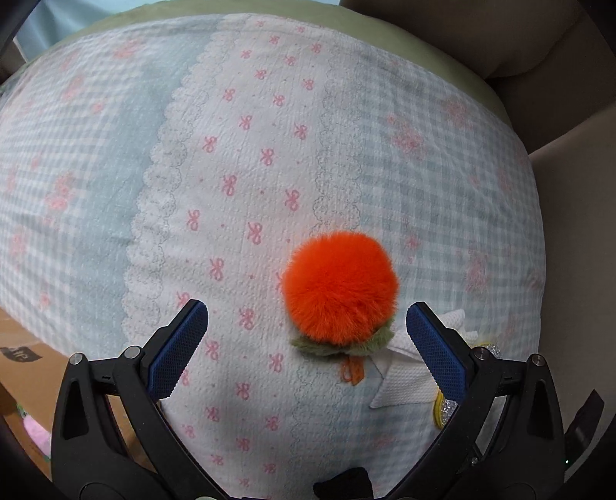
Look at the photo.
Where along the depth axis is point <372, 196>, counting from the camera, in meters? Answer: 0.189 meters
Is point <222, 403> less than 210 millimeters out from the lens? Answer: yep
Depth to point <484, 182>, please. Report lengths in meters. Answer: 0.224 meters
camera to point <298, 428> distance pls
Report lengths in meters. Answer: 0.148 meters
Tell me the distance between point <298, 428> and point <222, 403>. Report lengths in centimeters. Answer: 6.6 centimeters
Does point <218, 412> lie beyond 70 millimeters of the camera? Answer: yep
